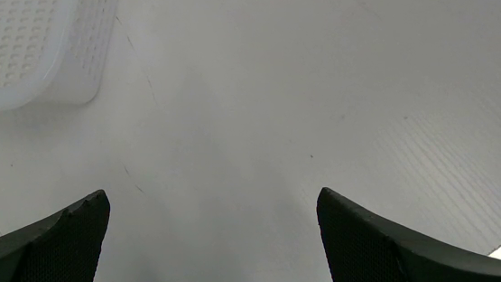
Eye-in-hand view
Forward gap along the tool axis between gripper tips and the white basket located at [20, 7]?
245 millimetres.
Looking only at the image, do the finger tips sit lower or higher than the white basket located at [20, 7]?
Lower.
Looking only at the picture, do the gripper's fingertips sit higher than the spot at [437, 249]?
Yes.
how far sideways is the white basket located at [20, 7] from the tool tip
185 millimetres to the left.
